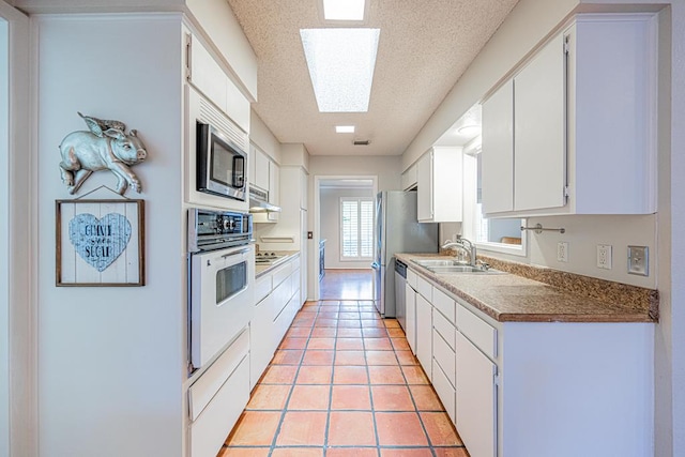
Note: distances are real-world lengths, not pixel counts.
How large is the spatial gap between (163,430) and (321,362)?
1.66 m

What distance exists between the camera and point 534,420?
4.24ft

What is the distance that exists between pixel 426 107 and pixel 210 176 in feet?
7.87

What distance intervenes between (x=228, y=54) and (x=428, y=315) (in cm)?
217

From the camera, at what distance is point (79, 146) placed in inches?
50.9

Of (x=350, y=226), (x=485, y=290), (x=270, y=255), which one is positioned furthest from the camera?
(x=350, y=226)

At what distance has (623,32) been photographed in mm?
1270

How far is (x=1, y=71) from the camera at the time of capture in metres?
1.28

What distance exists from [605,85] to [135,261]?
204 cm

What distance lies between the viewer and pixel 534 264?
1996 mm

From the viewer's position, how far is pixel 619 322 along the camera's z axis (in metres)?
1.25

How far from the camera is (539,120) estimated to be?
4.81 ft

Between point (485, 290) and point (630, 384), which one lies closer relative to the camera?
point (630, 384)

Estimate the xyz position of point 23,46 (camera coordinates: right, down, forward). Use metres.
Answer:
(-1.32, -0.75, 1.31)

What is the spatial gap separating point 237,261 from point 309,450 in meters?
1.12

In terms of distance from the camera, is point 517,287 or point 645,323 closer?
point 645,323

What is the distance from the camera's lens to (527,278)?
205cm

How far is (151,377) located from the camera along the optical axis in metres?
1.35

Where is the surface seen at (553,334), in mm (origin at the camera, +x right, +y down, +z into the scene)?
(851, 426, 1283)

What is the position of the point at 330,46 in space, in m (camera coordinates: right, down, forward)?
(-0.09, -1.28, 2.24)

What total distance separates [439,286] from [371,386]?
97 centimetres

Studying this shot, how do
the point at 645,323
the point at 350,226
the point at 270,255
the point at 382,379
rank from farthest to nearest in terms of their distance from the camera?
the point at 350,226 → the point at 270,255 → the point at 382,379 → the point at 645,323

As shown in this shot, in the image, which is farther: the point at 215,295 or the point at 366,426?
the point at 366,426
